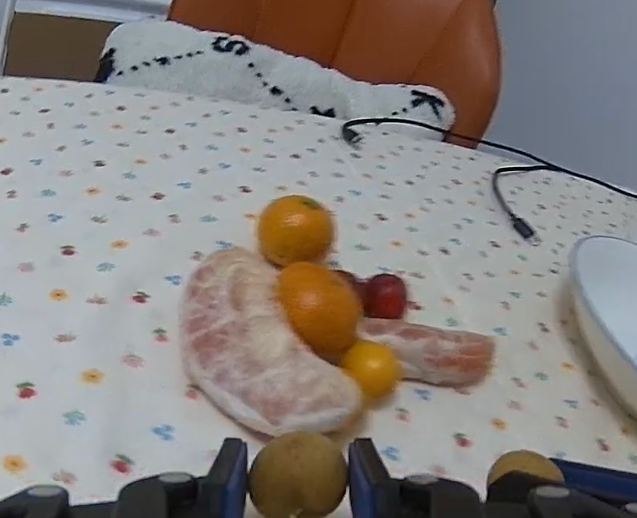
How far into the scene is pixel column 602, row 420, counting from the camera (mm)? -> 282 millimetres.
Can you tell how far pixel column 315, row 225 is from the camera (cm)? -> 28.9 centimetres.
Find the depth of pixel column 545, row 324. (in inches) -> 13.3 inches.
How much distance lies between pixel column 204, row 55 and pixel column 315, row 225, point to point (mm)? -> 510 millimetres.
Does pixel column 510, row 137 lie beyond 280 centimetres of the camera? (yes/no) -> No.
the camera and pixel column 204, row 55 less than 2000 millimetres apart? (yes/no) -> Yes.
